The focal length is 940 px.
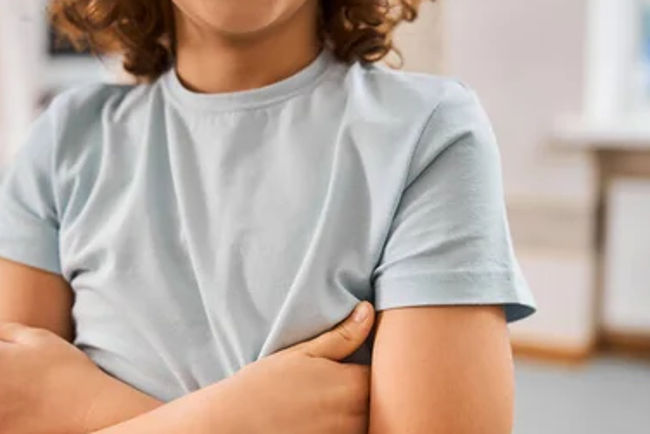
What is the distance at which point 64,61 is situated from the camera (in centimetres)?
490

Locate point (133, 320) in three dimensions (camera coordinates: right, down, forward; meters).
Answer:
(-0.14, 0.07, 0.66)

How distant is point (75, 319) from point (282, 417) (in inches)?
8.3

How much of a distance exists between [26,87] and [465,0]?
8.00 feet

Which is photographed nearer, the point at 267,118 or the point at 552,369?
the point at 267,118

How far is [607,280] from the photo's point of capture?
3.64 m

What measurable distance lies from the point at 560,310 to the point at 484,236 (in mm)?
3127

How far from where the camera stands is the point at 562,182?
12.0ft

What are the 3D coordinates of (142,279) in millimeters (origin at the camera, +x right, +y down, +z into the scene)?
(-131, 45, 670)

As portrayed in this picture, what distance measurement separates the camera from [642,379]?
3.35 m

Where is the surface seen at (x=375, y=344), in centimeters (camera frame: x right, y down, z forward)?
(3, 9, 63)

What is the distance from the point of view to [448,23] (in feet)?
12.4

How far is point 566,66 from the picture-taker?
142 inches

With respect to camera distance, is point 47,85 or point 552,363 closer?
point 552,363

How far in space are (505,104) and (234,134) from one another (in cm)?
315

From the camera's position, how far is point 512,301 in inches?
24.3

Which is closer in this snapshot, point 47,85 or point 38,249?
point 38,249

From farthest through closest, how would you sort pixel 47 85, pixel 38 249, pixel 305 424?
pixel 47 85 > pixel 38 249 > pixel 305 424

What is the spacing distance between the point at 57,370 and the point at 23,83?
15.0 feet

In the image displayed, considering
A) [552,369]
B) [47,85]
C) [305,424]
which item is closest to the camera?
[305,424]

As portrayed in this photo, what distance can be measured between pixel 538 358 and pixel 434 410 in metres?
3.15

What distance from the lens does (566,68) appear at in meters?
3.61

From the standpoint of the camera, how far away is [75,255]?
701 mm
